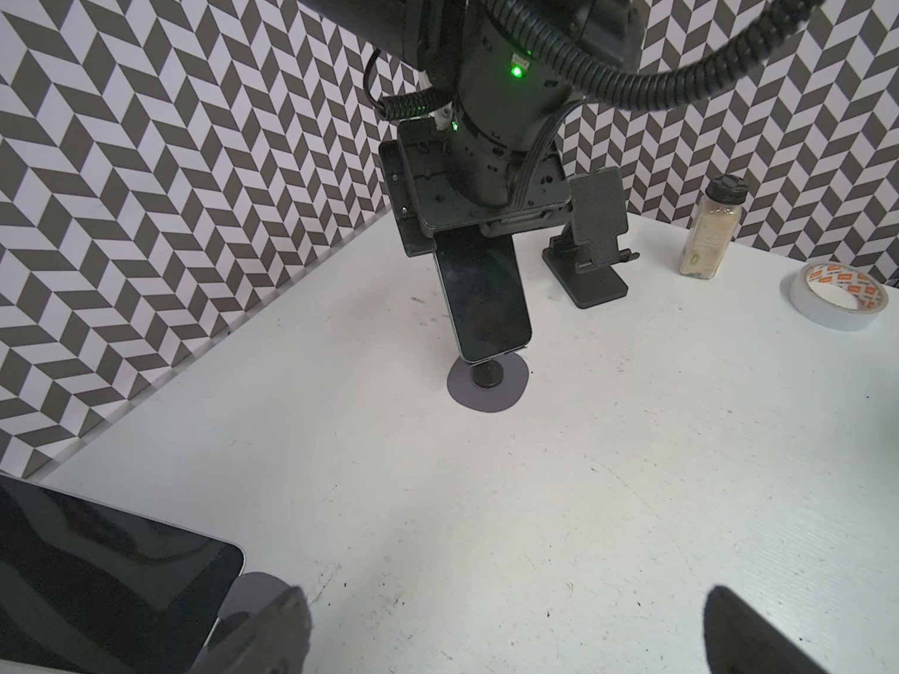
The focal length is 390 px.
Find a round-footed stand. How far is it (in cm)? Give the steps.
Pixel: (484, 386)
Opposite edges: (448, 388), (528, 379)
Span in the image = sqrt((528 - 448)**2 + (388 - 379)**2) = 81 px
Physical span ~ 8.4 cm
Depth = focal length * physical span / span in the image = 390 * 8.4 / 81 = 40.4 cm
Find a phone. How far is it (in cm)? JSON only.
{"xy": [32, 576], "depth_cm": 20.1}
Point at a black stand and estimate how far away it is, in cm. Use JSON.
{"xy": [591, 241], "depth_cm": 44.5}
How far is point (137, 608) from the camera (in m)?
0.214
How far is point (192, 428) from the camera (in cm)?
38.9
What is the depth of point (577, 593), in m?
0.295
